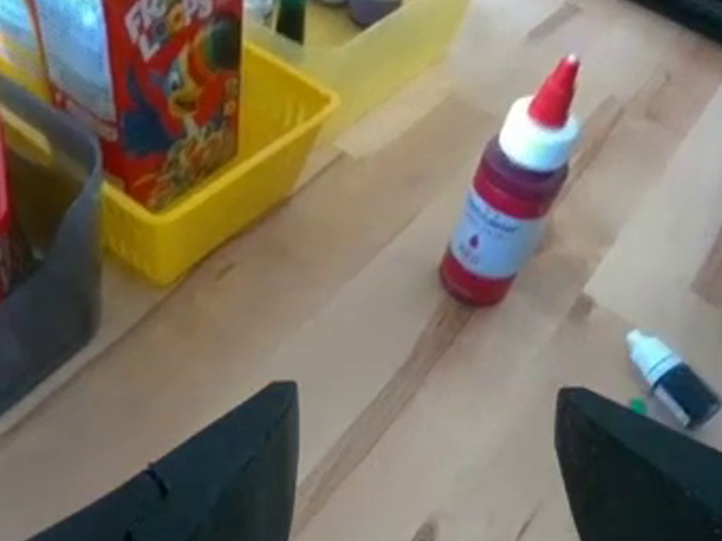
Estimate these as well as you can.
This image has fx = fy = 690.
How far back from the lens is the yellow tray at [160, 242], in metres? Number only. 0.258
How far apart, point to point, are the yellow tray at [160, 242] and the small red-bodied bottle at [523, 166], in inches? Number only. 5.5
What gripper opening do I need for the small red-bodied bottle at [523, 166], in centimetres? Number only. 3.1
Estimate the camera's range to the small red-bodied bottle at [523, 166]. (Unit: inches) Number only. 10.2
